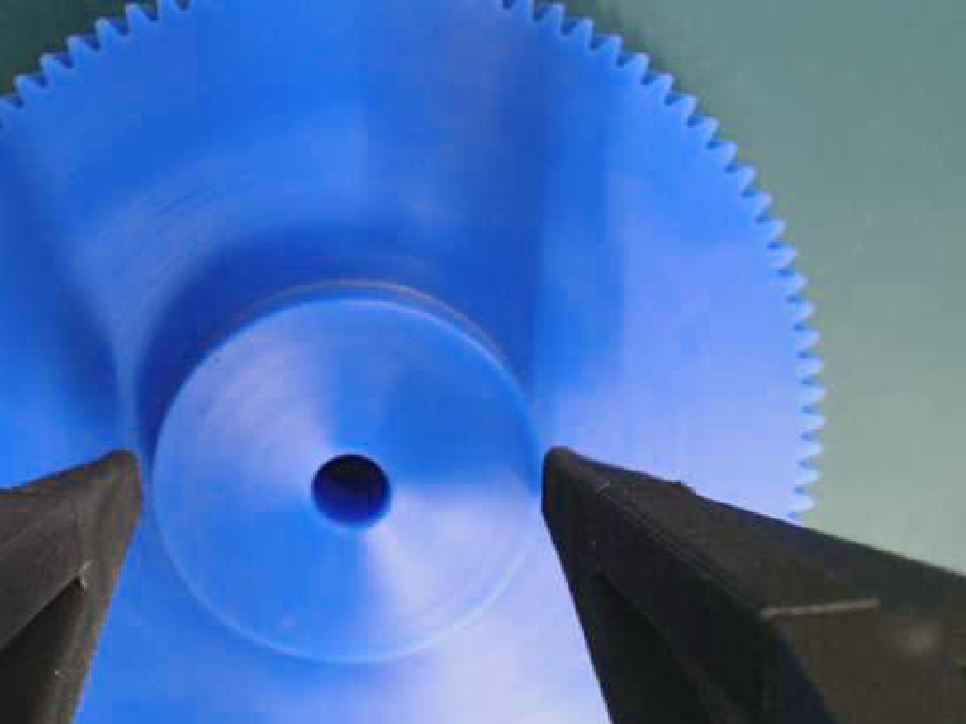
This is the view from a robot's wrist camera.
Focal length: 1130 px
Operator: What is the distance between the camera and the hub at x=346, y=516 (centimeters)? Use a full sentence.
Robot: The distance between the lens and the hub at x=346, y=516 is 17.6 centimeters.
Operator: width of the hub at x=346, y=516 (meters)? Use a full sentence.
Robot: The span of the hub at x=346, y=516 from edge to edge is 0.012 meters.
